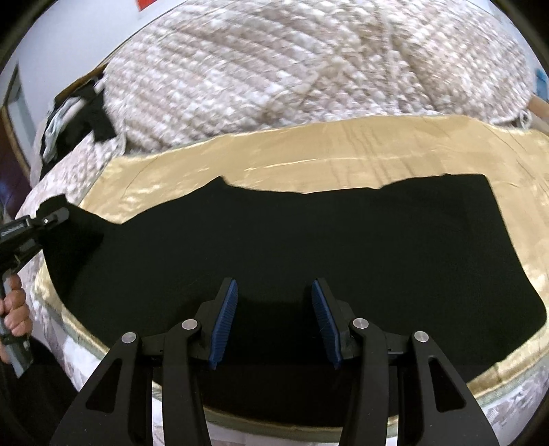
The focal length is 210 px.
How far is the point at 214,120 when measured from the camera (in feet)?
1.50

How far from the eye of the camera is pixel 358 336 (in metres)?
0.07

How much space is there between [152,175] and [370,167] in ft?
1.40

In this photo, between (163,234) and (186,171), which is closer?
(163,234)

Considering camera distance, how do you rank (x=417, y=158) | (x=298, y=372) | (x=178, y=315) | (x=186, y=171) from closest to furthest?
(x=298, y=372) < (x=178, y=315) < (x=417, y=158) < (x=186, y=171)

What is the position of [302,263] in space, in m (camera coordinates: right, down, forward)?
(0.021, 0.024, 0.148)

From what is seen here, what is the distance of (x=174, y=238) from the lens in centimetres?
19.0

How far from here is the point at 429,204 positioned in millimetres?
156

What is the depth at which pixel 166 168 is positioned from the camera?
0.42m

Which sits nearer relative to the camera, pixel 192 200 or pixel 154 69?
pixel 192 200

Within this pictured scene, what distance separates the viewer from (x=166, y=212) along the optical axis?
0.23 metres

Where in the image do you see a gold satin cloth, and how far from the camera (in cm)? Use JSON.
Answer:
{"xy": [343, 154], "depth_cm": 27.2}

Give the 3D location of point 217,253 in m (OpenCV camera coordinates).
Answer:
(-0.045, 0.019, 0.165)

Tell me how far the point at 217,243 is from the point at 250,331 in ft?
0.27

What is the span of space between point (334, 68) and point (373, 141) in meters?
0.22

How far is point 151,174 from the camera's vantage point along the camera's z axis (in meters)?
0.41

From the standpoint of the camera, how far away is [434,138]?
247 mm

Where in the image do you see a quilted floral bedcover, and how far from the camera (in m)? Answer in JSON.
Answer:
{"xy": [292, 69], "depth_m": 0.351}

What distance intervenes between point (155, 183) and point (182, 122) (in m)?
0.20
